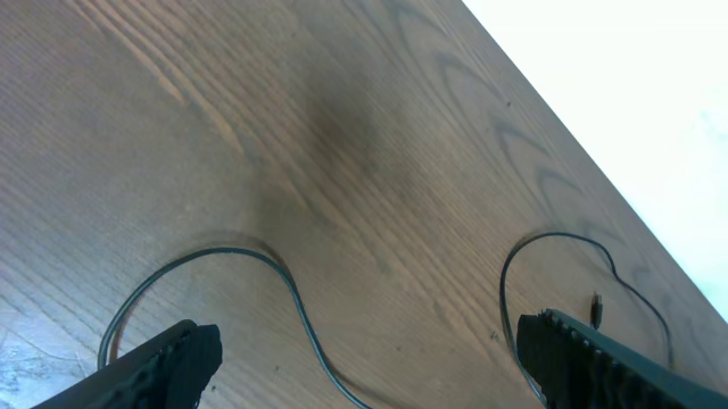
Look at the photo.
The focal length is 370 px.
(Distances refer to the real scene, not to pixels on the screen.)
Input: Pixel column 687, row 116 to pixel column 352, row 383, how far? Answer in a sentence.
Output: The distance from pixel column 687, row 116 to pixel column 352, row 383 is 19.7 in.
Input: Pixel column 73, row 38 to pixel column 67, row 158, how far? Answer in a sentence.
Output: The distance from pixel column 73, row 38 to pixel column 67, row 158 is 3.7 in.
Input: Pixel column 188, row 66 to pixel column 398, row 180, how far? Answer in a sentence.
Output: The distance from pixel column 188, row 66 to pixel column 398, row 180 is 8.7 in.
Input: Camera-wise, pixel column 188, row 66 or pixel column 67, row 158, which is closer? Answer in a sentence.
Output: Of pixel column 188, row 66 and pixel column 67, row 158, the shallower in depth is pixel column 67, row 158.
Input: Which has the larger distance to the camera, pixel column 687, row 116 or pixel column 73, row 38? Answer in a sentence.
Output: Looking at pixel column 687, row 116 and pixel column 73, row 38, the one further back is pixel column 687, row 116.
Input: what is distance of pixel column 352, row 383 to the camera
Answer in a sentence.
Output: Pixel column 352, row 383 is at a depth of 13.2 in.
